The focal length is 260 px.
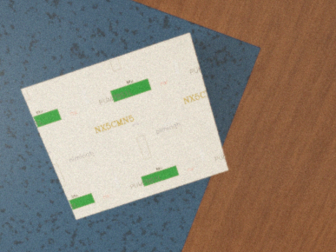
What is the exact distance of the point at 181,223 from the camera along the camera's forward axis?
474 millimetres

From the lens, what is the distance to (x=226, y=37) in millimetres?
428

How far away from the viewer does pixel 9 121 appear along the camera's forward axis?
41.4cm

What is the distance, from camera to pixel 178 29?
0.418 meters

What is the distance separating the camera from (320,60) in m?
1.086

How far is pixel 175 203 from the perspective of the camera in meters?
0.466

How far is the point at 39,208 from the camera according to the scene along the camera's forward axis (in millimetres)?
443

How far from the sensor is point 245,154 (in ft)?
3.680

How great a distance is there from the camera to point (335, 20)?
106.6cm
